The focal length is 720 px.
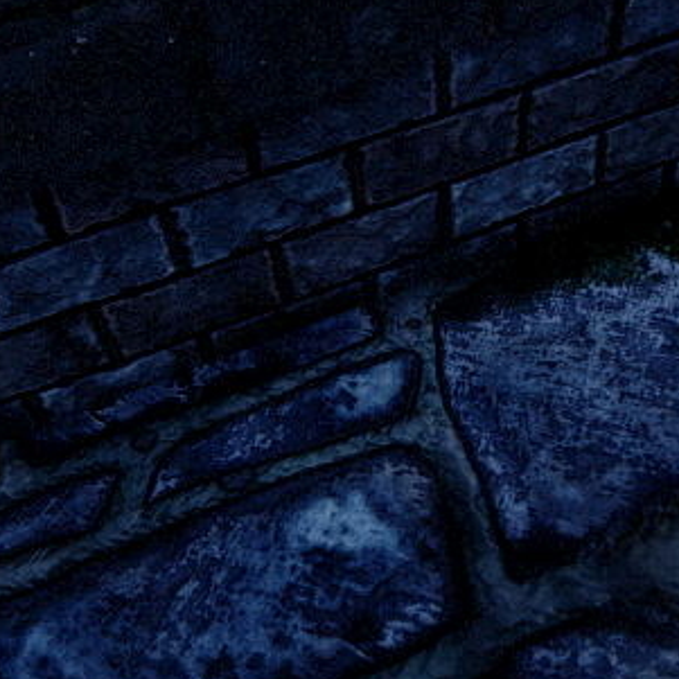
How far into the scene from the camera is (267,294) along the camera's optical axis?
1460 millimetres

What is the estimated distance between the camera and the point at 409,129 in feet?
4.49

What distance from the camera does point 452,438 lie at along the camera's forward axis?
4.22 ft

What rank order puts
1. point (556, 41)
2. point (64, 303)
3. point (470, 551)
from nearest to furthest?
point (470, 551) → point (64, 303) → point (556, 41)

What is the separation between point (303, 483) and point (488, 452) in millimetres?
318

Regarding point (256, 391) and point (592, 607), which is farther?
point (256, 391)

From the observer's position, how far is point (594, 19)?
1391 mm

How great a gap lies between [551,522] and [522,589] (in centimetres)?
13

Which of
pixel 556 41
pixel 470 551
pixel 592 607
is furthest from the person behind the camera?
pixel 556 41

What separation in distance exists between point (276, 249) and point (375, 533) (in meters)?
0.57

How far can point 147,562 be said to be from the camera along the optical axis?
116cm

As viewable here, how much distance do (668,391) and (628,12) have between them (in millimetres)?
710

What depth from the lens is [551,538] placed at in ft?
3.70

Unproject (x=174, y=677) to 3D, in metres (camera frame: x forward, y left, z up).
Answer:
(1.02, 0.24, -0.49)

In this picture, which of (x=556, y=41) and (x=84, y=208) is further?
(x=556, y=41)

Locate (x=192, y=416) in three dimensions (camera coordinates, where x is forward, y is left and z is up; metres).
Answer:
(1.40, 0.29, -0.15)

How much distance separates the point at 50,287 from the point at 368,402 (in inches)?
24.5

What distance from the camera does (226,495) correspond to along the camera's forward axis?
1.25 metres

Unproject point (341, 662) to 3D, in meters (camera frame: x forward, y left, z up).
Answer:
(1.02, 0.00, -0.45)

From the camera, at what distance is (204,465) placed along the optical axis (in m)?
1.30

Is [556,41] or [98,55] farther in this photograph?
[556,41]

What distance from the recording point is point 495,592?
1.07 meters

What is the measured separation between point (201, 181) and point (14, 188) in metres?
0.31
